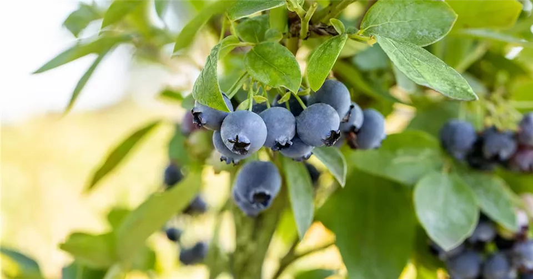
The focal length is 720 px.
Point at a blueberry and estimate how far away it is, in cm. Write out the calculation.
Position in the image: (256, 187)
Edge pixels: (244, 212), (270, 162)
Size in pixels = √((270 − 244)² + (212 − 162)²) = 56 px
Physical size ≈ 1.9 cm
Depth = focal length × physical size / size in pixels = 720 × 1.9 / 56 = 24.4 cm
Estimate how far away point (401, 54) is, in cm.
18.6
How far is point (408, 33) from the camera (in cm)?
19.6
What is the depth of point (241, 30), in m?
0.21
